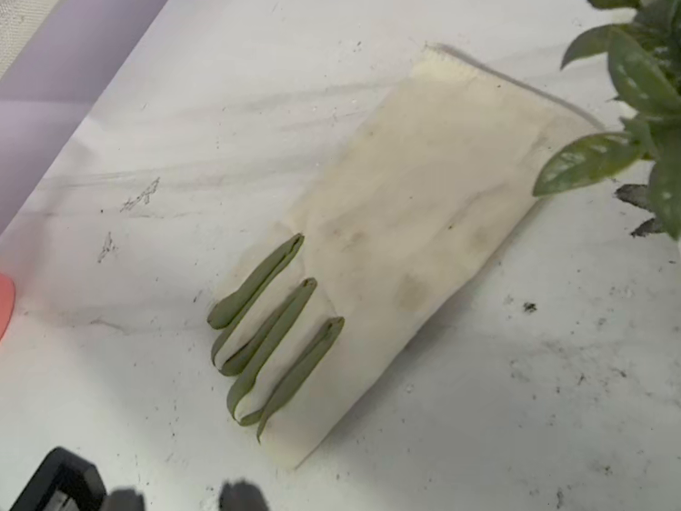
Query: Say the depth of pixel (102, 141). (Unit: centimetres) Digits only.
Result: 60
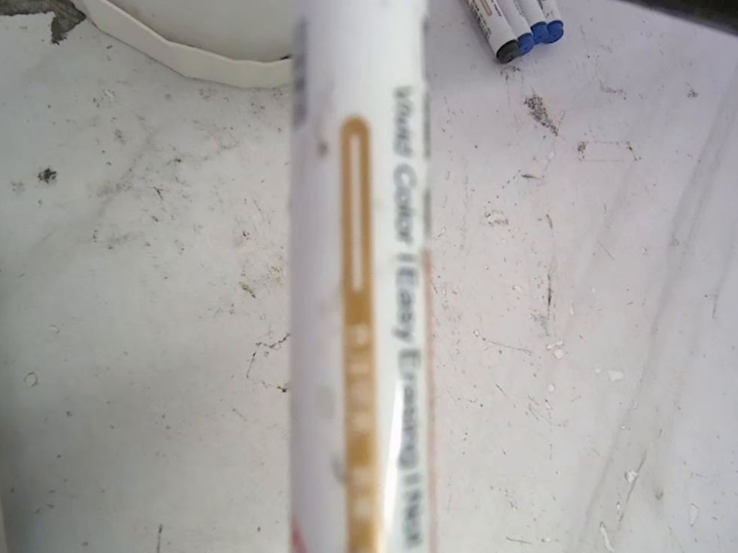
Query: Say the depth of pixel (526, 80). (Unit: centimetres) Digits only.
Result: 32
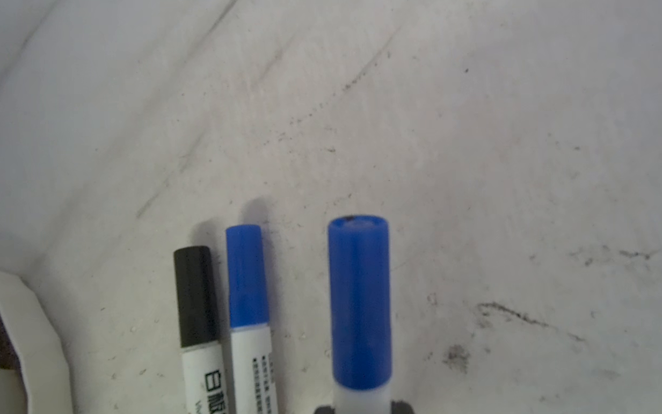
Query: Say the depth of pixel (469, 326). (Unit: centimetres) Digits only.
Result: 12
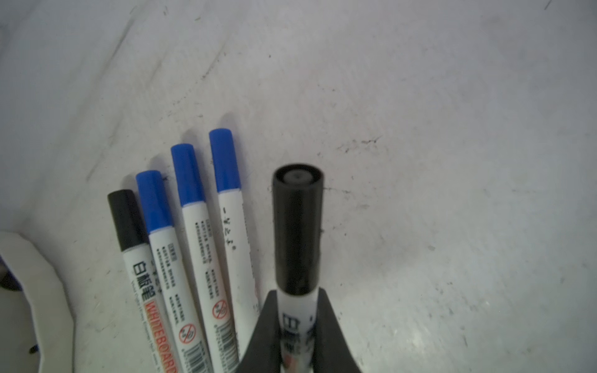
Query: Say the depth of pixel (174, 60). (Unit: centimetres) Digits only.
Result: 14
